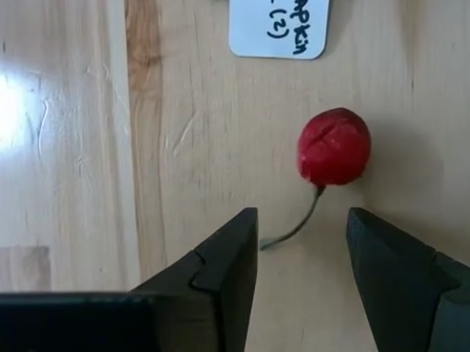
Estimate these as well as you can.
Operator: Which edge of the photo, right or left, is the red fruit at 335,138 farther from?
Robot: Left
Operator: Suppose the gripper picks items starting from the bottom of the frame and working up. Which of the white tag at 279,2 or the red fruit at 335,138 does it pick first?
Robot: The red fruit
